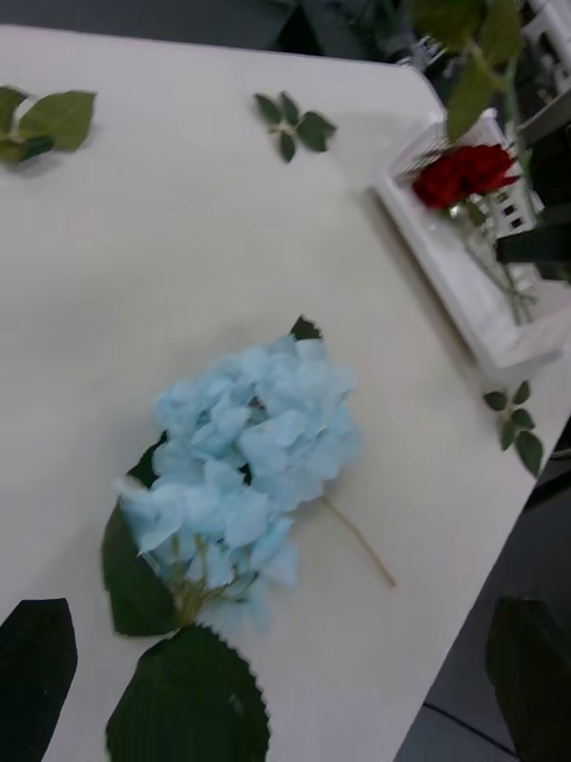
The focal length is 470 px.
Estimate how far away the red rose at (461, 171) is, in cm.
72.0
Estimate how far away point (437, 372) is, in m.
0.621
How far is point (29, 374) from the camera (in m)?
0.324
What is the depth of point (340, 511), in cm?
44.8
